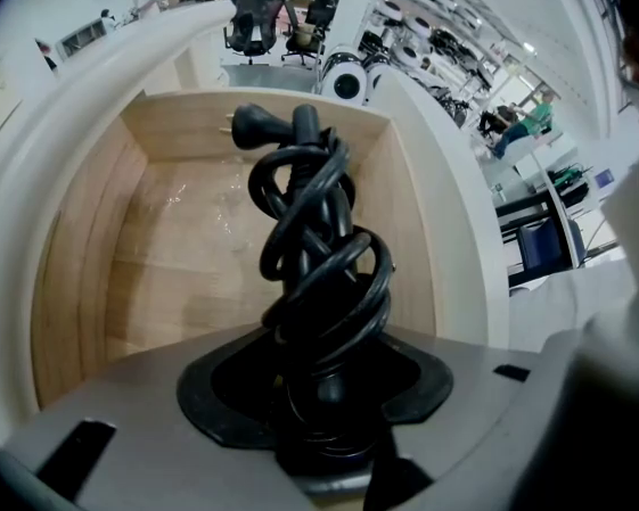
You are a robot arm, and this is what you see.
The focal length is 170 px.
<question>Is point x=472, y=203 located more distant from the camera compared to the point at x=172, y=257? Write 1 for yes and 0 for no.</question>
<answer>0</answer>
<question>Depth estimate for point x=229, y=167, please. No need to be exact. Answer in a sentence.</question>
<answer>In this image, the depth of point x=229, y=167 is roughly 6 inches.</answer>
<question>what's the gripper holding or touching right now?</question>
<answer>looks like a bundled black power cable</answer>
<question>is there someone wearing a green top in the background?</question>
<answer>yes, a person in a green top is sitting over on the right.</answer>
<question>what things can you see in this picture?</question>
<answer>there's a coiled black cable with a plug, a white container with a wood-look inside, some office chairs, white machines and a few people in the background.</answer>
